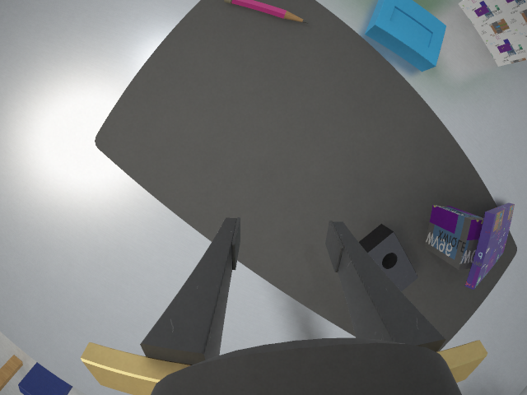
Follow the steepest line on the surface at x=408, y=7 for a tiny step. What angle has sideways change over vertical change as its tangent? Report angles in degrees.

90 degrees

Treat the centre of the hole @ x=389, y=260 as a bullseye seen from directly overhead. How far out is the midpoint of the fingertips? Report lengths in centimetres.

14.5cm

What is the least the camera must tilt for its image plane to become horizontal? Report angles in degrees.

11 degrees

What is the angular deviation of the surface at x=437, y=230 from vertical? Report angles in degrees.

0 degrees

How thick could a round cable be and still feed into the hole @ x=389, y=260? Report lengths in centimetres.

1.8cm

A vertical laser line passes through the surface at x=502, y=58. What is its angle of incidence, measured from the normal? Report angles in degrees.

90 degrees

